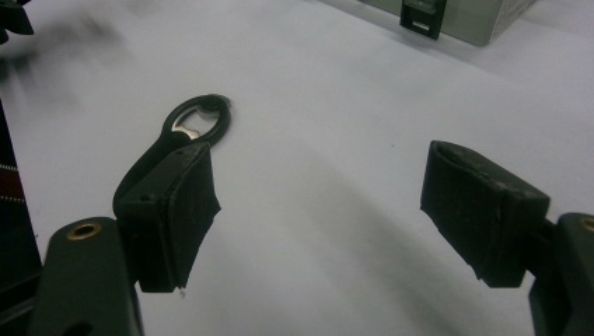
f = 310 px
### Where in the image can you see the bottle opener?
(189, 130)

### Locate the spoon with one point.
spoon not found

